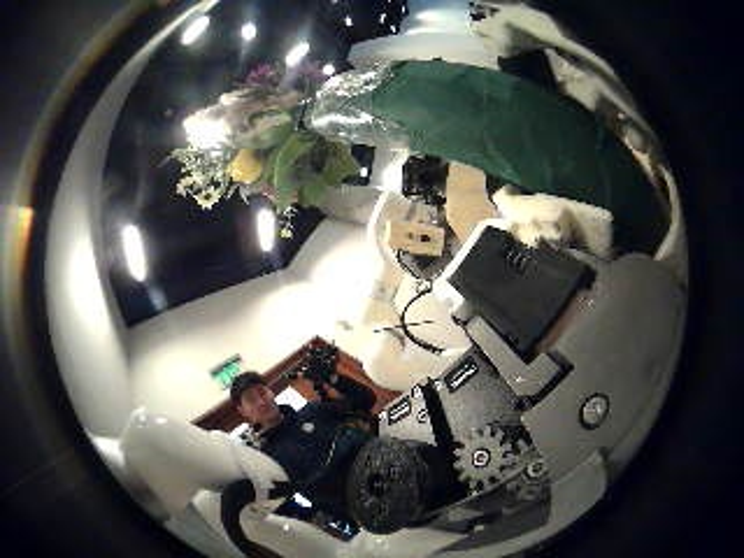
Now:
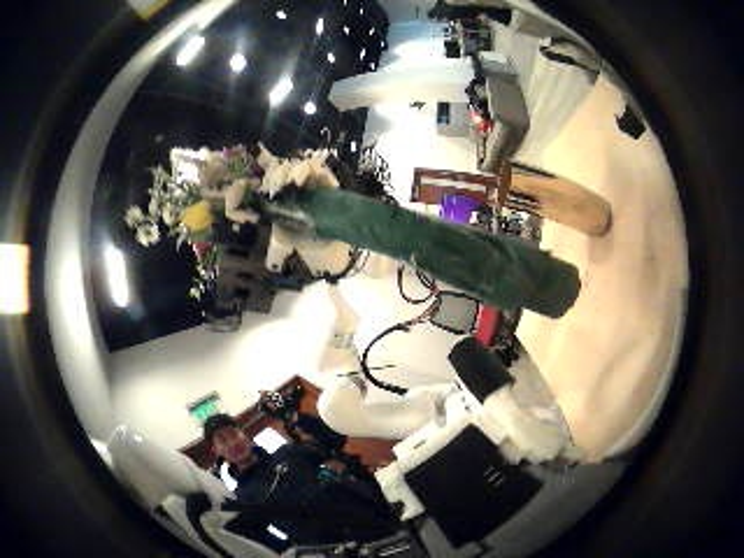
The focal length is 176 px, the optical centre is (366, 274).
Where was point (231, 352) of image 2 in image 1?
[254, 314]
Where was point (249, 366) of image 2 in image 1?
[273, 326]
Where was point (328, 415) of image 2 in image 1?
[373, 369]
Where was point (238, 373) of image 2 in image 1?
[262, 333]
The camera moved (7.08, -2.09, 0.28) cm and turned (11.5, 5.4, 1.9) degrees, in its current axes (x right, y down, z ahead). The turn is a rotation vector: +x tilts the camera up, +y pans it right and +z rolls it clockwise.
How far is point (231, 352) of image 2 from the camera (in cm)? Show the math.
Same point in image 1: (254, 314)
Lens distortion: too large to triangulate
Estimated depth ≈ 158.1 cm
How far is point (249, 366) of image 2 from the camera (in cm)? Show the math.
Same point in image 1: (273, 326)
Lens distortion: too large to triangulate
Estimated depth ≈ 150.8 cm
